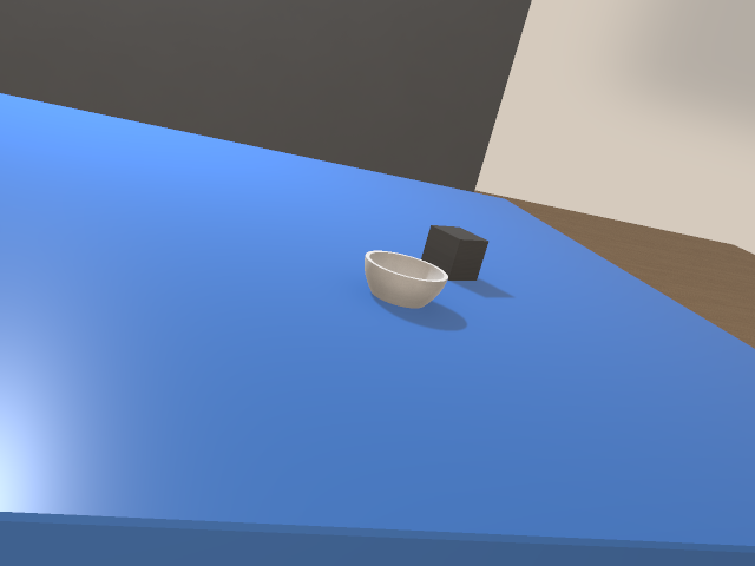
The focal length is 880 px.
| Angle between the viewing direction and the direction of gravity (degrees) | 74 |
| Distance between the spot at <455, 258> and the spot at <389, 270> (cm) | 11.6 |
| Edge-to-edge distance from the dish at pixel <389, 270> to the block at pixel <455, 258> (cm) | 6.0 |
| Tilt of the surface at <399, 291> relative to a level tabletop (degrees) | 66 |
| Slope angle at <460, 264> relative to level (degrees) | 90 |
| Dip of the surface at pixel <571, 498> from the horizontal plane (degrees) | 0 |
